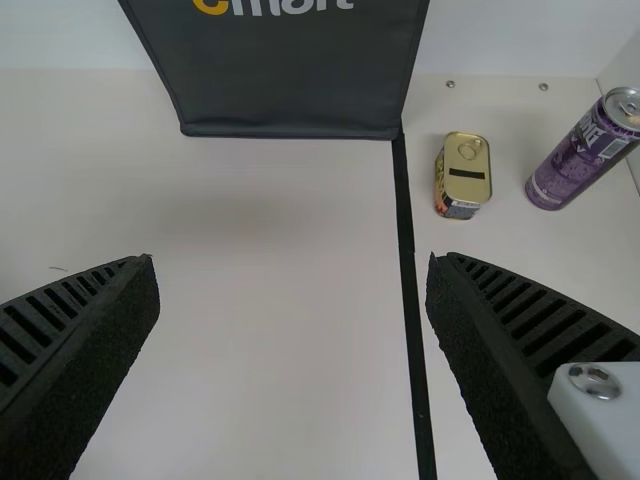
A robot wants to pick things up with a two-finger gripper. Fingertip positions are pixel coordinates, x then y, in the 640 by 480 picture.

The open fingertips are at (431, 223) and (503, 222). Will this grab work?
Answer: No

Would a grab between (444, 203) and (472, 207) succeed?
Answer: No

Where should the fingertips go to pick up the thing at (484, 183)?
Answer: [[425, 172], [492, 202]]

